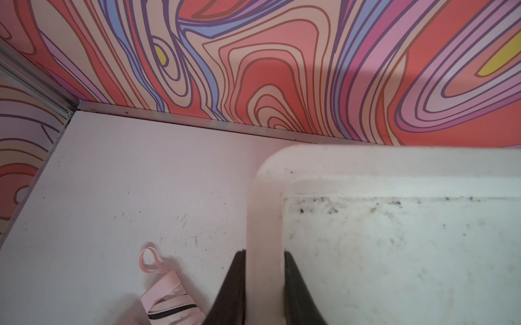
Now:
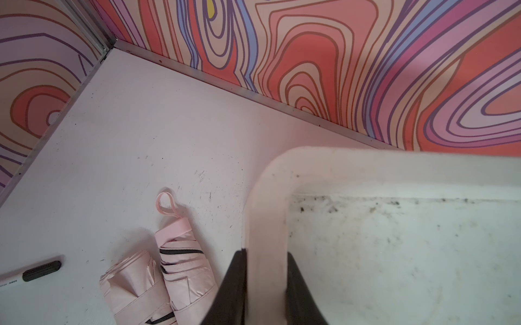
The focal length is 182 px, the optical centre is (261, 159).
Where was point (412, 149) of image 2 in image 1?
[390, 142]
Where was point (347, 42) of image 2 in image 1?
[298, 60]
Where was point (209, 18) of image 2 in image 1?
[163, 65]
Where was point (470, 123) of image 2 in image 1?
[436, 108]
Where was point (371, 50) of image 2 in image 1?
[323, 62]
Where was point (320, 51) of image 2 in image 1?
[276, 73]
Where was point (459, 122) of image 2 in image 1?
[425, 108]
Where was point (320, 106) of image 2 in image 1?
[292, 121]
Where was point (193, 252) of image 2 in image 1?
[185, 308]
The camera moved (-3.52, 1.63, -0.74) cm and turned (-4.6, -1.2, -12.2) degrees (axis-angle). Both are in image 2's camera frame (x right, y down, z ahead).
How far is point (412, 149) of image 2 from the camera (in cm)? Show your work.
Match in image 1: (390, 142)
Lens distortion: small
Corrected for the turn = (390, 142) rotated by (4.6, 1.2, 12.2) degrees = (399, 156)
Disparity in x = 399 - 412 = -13 px
Pixels from centre = 399 - 261 = 138 px
Depth = (focal length * move right - pixels from centre * move ahead) / disparity = (182 * (-3.52) - 138 * (-0.74)) / (-13) = (-640.64 - (-102.12)) / (-13) = -538.52 / (-13) = 41.4 cm
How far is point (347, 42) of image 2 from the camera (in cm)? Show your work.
Match in image 1: (298, 60)
Lens distortion: small, but non-square pixels can throw off triangulation
Depth by eye ~ 27.1 cm
